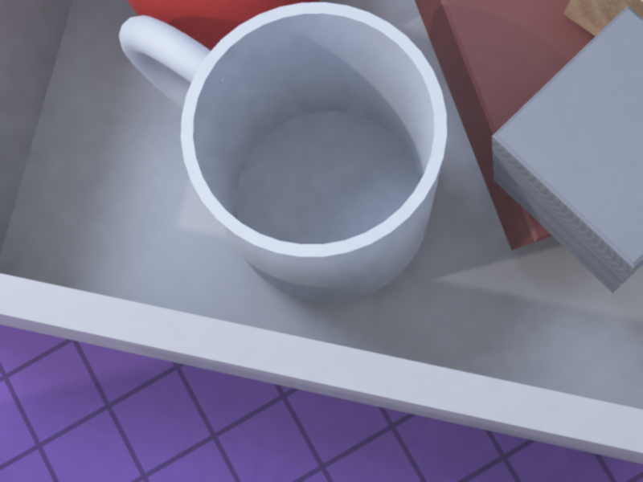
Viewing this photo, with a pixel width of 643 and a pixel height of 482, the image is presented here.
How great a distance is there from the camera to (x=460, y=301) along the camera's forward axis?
303 mm

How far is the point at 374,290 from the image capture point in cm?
30.3

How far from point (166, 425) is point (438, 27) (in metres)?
0.148

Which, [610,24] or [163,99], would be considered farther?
[163,99]

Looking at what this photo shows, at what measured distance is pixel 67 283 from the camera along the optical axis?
311 mm

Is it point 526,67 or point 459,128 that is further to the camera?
point 459,128

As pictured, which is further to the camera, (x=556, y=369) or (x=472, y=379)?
(x=556, y=369)

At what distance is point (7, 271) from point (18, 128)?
4.6 centimetres

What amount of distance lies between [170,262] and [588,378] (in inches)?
5.36

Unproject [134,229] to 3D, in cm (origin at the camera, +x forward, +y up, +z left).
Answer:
(31.4, 0.4, 6.1)

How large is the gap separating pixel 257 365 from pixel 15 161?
12.9 centimetres

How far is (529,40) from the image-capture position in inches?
10.73

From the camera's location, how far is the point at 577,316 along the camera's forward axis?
300 mm

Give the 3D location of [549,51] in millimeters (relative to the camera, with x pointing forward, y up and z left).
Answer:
(273, 54, -64)

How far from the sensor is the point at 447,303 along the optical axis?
30.3 centimetres

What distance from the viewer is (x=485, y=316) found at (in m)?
0.302

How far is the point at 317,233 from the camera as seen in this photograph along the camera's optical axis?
1.003 ft

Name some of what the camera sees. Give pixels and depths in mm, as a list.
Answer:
- mug (306, 140): 312 mm
